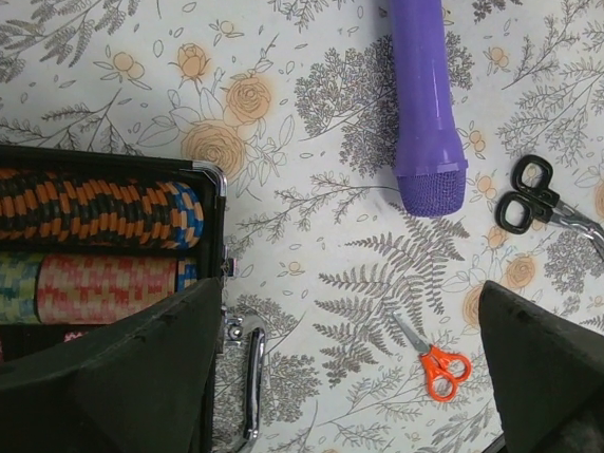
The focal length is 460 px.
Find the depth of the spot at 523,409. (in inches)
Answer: approximately 4.0 in
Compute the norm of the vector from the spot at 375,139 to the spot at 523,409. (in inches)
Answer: approximately 9.2 in
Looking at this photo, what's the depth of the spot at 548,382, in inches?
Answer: approximately 3.5 in
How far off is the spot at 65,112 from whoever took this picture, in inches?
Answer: approximately 11.0 in
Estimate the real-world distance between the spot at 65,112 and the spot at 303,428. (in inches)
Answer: approximately 10.5 in
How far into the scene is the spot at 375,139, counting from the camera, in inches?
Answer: approximately 12.3 in
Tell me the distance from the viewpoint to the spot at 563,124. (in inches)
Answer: approximately 13.3 in
